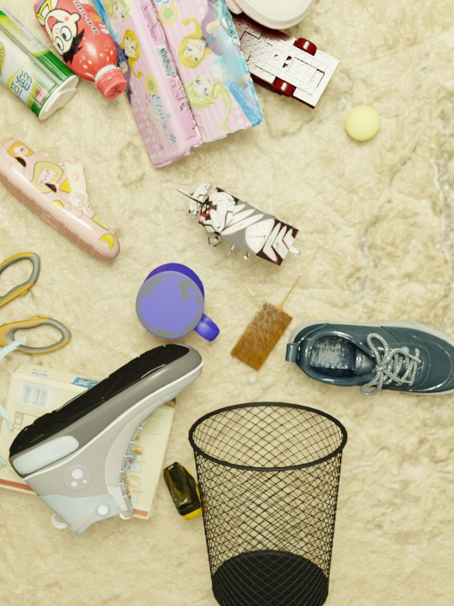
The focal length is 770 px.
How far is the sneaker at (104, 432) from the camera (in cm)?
90.9
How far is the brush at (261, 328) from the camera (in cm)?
96.3
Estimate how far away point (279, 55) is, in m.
0.855
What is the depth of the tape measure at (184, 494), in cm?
98.1
